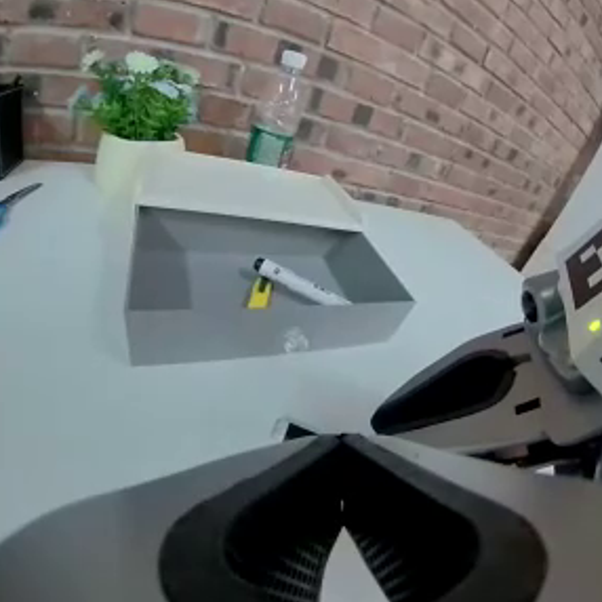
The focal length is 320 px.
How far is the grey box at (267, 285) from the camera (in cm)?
30.0
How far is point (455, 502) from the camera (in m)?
0.06
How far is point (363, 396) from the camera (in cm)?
25.5
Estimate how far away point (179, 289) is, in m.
0.27
